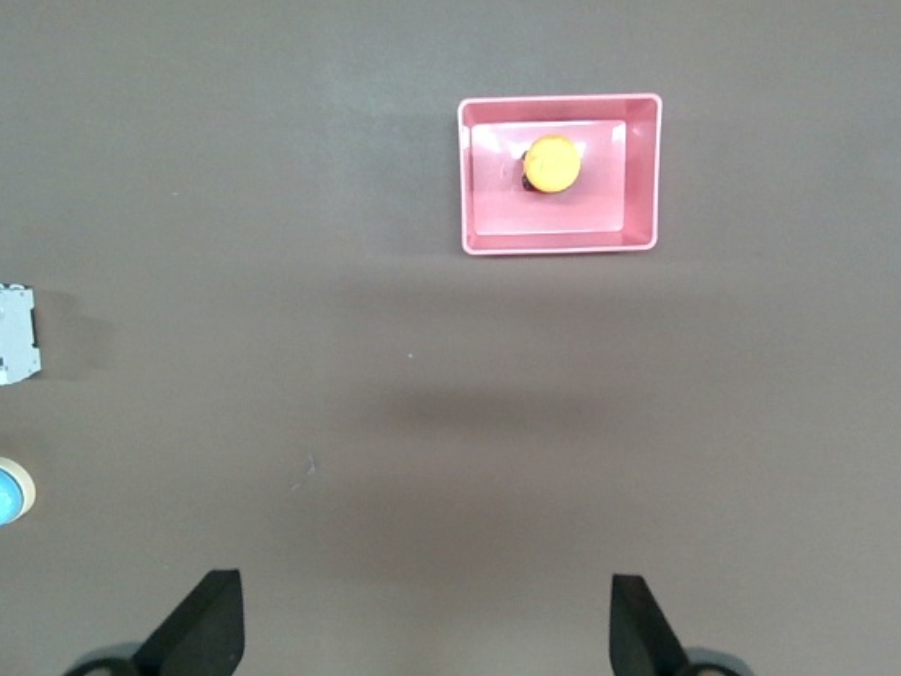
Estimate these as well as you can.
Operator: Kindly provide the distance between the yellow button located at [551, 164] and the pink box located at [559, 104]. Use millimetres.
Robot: Roughly 59 millimetres.
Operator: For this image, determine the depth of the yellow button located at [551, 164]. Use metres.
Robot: About 0.438 metres.
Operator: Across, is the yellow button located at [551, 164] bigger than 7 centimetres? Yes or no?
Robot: No
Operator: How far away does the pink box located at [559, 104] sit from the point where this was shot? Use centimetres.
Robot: 46.3 centimetres, roughly.
